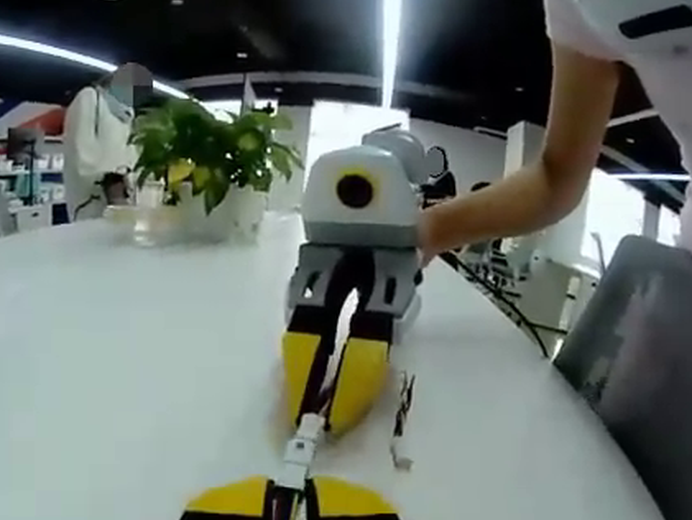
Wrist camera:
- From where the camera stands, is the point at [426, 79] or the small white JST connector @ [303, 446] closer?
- The small white JST connector @ [303, 446] is the nearer one.
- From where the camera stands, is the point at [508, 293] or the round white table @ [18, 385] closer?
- The round white table @ [18, 385] is the nearer one.
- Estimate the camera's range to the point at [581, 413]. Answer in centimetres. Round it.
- Somewhere near 22 cm.
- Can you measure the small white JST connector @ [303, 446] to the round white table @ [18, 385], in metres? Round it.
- That's roughly 0.19 m.
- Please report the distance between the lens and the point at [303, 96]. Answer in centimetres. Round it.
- That's 526 cm.
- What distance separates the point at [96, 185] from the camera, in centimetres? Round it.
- The point at [96, 185] sits about 111 cm away.
